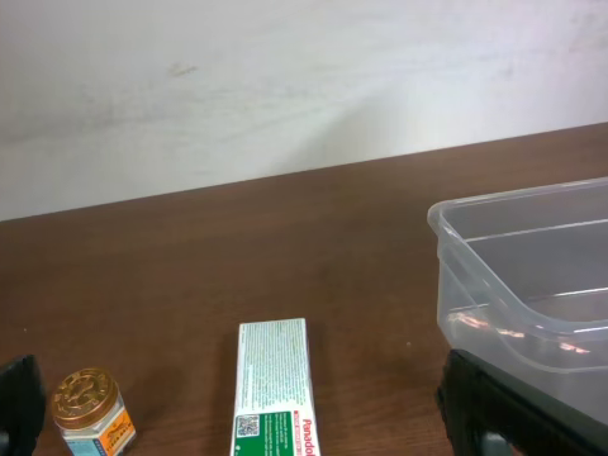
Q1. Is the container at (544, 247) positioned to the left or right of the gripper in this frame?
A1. right

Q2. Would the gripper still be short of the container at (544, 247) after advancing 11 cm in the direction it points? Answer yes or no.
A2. yes

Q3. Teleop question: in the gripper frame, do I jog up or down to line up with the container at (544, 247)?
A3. down

